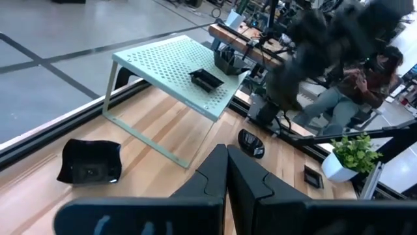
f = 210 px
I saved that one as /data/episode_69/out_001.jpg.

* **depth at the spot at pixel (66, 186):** 33 centimetres
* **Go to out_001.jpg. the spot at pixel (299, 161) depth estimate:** 68 centimetres
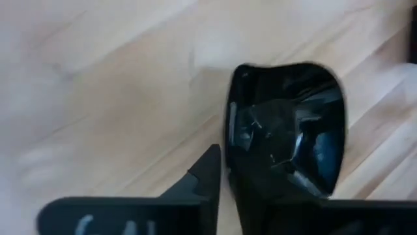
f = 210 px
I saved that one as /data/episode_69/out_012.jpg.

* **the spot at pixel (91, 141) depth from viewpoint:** 10 centimetres
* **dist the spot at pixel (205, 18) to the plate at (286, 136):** 8 centimetres
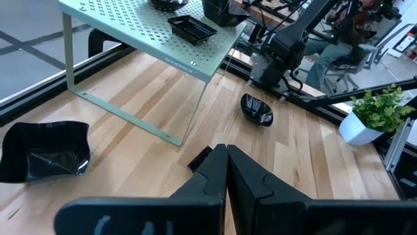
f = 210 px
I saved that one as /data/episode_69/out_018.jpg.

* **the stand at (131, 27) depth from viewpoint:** 30 centimetres
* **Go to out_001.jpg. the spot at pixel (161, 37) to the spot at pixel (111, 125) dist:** 331 centimetres
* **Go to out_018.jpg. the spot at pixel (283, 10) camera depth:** 165 centimetres
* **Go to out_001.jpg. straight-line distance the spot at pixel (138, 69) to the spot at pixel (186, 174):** 23 centimetres
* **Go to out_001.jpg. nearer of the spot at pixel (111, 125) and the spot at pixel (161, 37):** the spot at pixel (111, 125)
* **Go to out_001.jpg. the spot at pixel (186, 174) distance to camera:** 45 centimetres
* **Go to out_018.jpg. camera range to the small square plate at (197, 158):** 36 centimetres
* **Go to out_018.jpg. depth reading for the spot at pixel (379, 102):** 50 centimetres
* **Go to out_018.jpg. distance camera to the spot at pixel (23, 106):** 31 centimetres
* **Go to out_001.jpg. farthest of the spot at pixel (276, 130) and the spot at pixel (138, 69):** the spot at pixel (276, 130)
